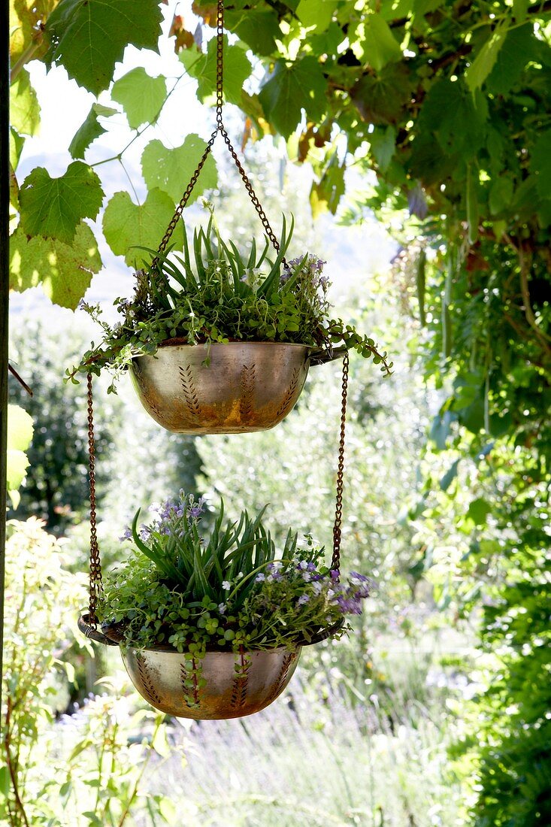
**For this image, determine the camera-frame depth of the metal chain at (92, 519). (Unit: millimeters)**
1499 millimeters

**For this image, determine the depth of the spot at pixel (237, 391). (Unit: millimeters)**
1441 millimeters

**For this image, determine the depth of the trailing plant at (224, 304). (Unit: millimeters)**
1451 millimeters

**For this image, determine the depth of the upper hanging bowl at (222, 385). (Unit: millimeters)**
1432 millimeters

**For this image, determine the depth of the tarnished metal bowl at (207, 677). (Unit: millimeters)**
1438 millimeters

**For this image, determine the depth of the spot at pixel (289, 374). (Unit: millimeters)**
1472 millimeters

